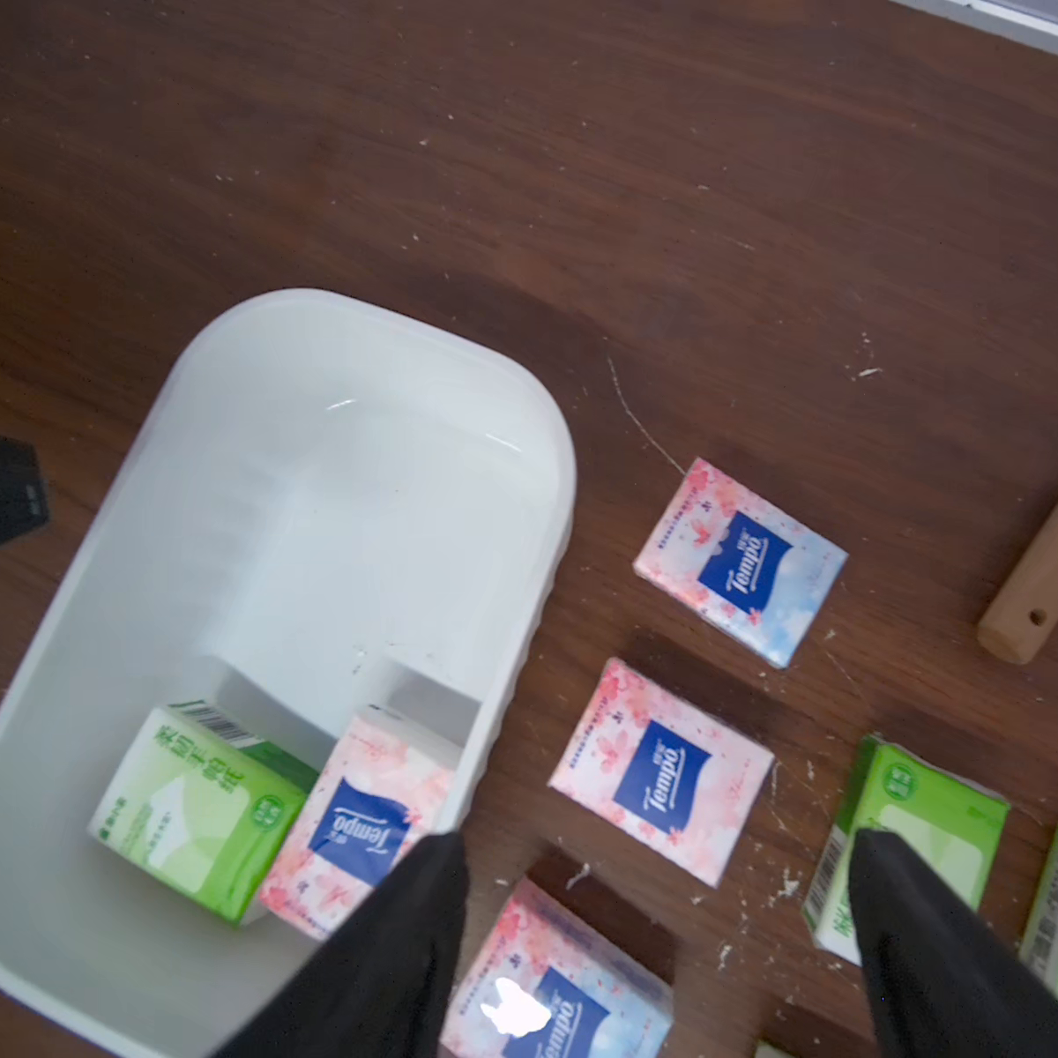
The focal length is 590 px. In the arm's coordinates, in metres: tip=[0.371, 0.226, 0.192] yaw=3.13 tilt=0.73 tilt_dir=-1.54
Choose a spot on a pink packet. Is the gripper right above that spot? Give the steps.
Pink packet: pixel (667, 773)
Where the gripper would land: (646, 775)
Error right in the image: about 0.008 m
Error up in the image: about 0.000 m
Image right, in the arm's axes = (cos(yaw), sin(yaw)) = (cos(3.13), sin(3.13)) = (-1.000, 0.012)
Image up, in the arm's axes = (-sin(yaw), cos(yaw)) = (-0.012, -1.000)
Move = error right * image right + error up * image up = 0.008 * (-1.000, 0.012) + 0.000 * (-0.012, -1.000) = (-0.008, 0.000) m
Target = tip + move = (0.371, 0.226) + (-0.008, 0.000) = (0.363, 0.226) m
Length of the move = sqrt((-0.008)^2 + 0.000^2) = 0.008 m
Lined up (within 0.02 m)? 0.008 < 0.02, so yes
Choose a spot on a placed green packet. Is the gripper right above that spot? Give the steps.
Placed green packet: pixel (908, 799)
Where the gripper would land: (646, 775)
Error right in the image: about 0.099 m
Error up in the image: about -0.007 m
Image right, in the arm's axes = (cos(yaw), sin(yaw)) = (cos(3.13), sin(3.13)) = (-1.000, 0.012)
Image up, in the arm's axes = (-sin(yaw), cos(yaw)) = (-0.012, -1.000)
Move = error right * image right + error up * image up = 0.099 * (-1.000, 0.012) + (-0.007) * (-0.012, -1.000) = (-0.099, 0.008) m
Target = tip + move = (0.371, 0.226) + (-0.099, 0.008) = (0.272, 0.234) m
Length of the move = sqrt((-0.099)^2 + 0.008^2) = 0.099 m
Lined up (within 0.02 m)? 0.099 >= 0.02, so no
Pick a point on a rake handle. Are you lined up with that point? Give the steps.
Rake handle: pixel (1031, 600)
Where the gripper would land: (646, 775)
Error right in the image: about 0.159 m
Error up in the image: about 0.065 m
Image right, in the arm's axes = (cos(yaw), sin(yaw)) = (cos(3.13), sin(3.13)) = (-1.000, 0.012)
Image up, in the arm's axes = (-sin(yaw), cos(yaw)) = (-0.012, -1.000)
Move = error right * image right + error up * image up = 0.159 * (-1.000, 0.012) + 0.065 * (-0.012, -1.000) = (-0.160, -0.063) m
Target = tip + move = (0.371, 0.226) + (-0.160, -0.063) = (0.211, 0.163) m
Length of the move = sqrt((-0.160)^2 + (-0.063)^2) = 0.172 m
Lined up (within 0.02 m)? 0.172 >= 0.02, so no
